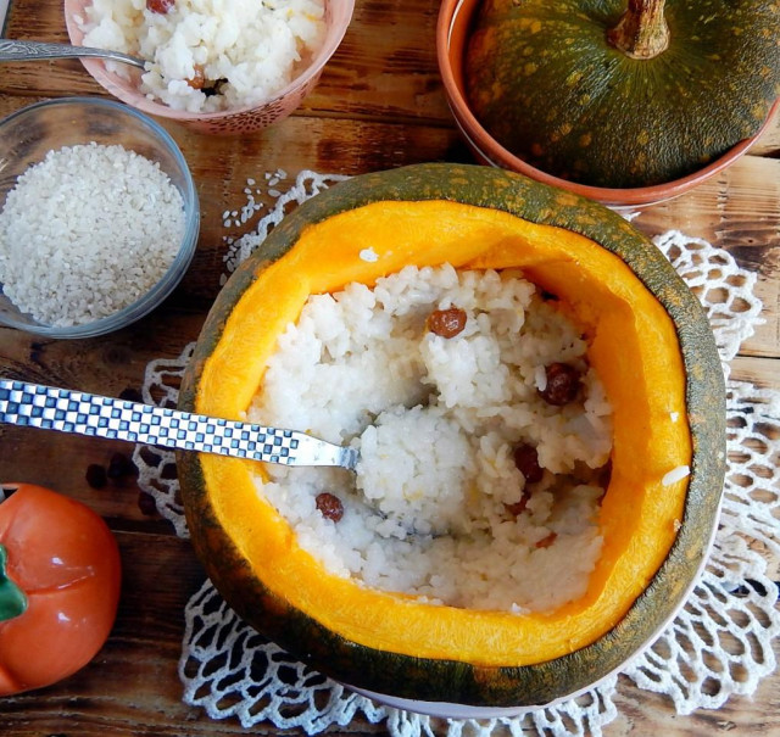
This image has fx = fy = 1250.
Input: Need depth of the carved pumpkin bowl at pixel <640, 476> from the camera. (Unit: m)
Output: around 0.460 m
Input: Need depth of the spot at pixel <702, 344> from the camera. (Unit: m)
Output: around 0.465 m
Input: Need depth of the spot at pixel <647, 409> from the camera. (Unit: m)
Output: around 0.457 m
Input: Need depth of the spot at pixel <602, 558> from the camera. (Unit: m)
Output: around 0.458 m
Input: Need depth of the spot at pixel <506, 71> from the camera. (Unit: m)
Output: around 0.534 m
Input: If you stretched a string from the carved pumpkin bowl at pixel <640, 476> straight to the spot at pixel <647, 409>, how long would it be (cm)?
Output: around 2.5 cm
